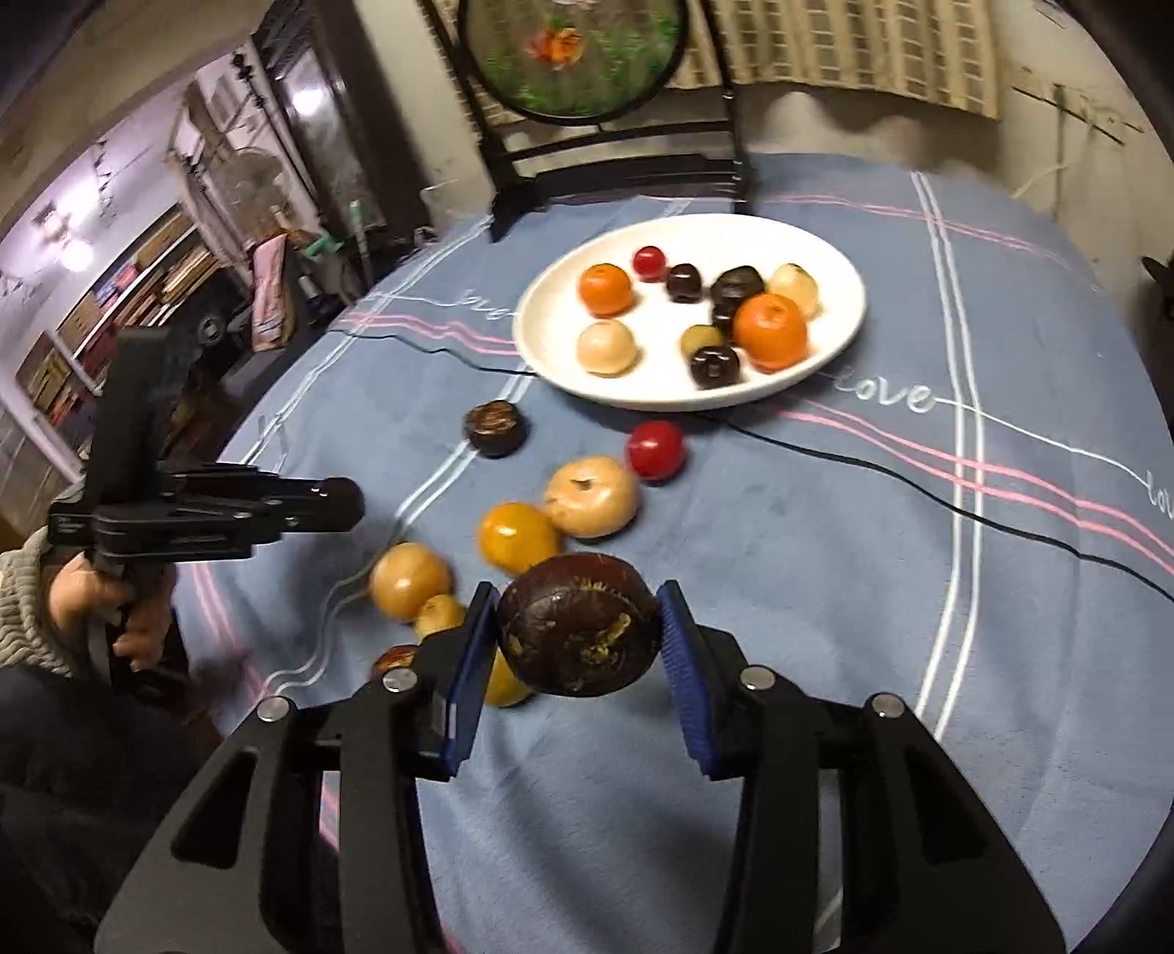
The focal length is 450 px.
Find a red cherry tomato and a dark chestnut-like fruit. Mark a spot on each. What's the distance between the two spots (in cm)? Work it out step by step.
Red cherry tomato: pixel (658, 452), depth ≈ 22.8 cm
Dark chestnut-like fruit: pixel (580, 617), depth ≈ 10.1 cm
Gap in the image plane ≈ 6.0 cm
Depth gap = 22.8 - 10.1 = 12.7 cm
Distance = √(gap in the image plane² + depth gap²) = √(6.0² + 12.7²) = 14.0 cm
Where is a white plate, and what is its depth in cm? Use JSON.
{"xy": [552, 316], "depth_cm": 34.6}
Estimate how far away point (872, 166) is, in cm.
40.0
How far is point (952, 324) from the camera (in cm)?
22.7
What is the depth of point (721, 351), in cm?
24.1
